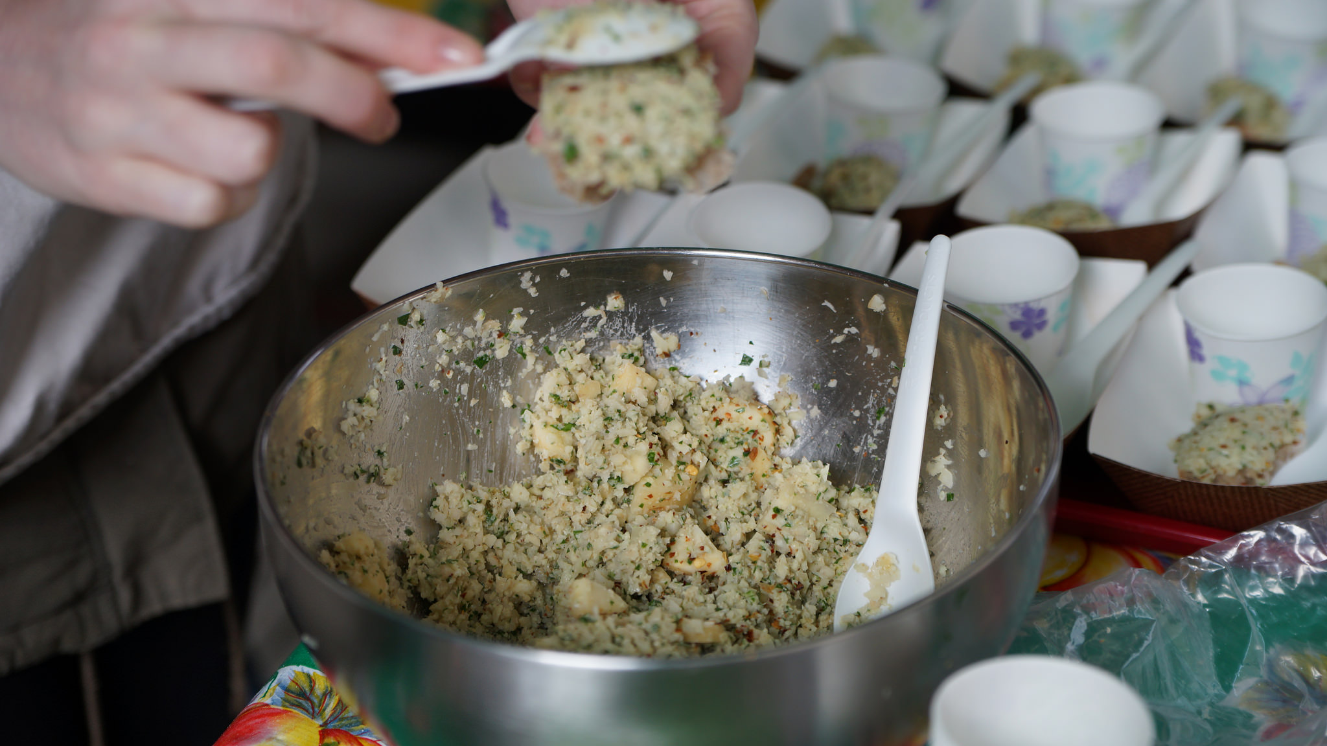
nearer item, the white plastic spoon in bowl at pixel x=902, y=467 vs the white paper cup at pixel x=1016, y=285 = white plastic spoon in bowl
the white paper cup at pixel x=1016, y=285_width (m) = 0.05
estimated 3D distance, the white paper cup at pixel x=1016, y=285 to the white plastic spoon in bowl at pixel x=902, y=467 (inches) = 8
